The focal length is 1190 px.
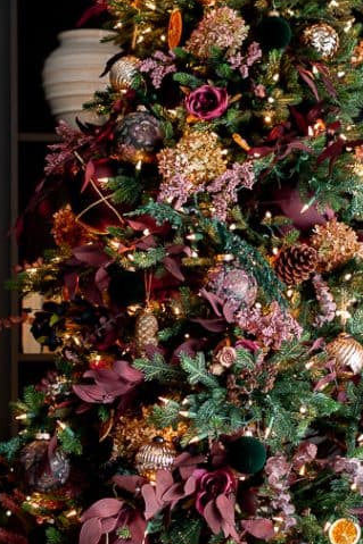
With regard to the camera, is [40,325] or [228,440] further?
[40,325]

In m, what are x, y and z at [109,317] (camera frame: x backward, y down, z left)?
(-2.18, 0.08, 0.13)

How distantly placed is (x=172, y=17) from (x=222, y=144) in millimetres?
253

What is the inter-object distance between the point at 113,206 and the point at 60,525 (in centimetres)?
59

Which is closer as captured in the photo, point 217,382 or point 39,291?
point 217,382

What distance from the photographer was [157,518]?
78.4 inches

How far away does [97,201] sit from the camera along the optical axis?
2214mm

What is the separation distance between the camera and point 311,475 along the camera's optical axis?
80.7 inches

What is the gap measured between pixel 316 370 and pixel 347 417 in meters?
0.12

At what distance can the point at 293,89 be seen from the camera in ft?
7.13

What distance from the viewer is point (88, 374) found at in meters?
2.04

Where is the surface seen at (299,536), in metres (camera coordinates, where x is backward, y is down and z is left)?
(-2.01, 0.45, -0.20)

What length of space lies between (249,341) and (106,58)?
1.41 metres

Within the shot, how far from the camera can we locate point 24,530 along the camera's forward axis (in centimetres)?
240

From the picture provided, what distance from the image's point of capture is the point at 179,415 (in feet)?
6.40

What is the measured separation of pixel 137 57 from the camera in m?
2.25

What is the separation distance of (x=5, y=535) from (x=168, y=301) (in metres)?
0.57

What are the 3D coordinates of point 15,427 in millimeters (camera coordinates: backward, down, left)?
(-3133, 411, 439)

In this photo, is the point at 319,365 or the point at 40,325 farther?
the point at 40,325

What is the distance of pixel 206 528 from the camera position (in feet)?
6.64

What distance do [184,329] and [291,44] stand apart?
568mm
